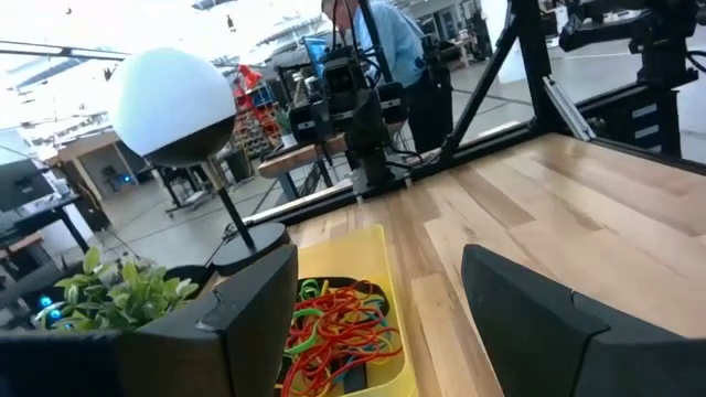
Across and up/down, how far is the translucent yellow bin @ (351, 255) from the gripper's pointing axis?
left: 0.017 m, down: 0.165 m

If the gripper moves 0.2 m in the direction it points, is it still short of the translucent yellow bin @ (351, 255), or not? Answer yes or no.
yes

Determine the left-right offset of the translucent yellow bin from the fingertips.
left: 0.017 m

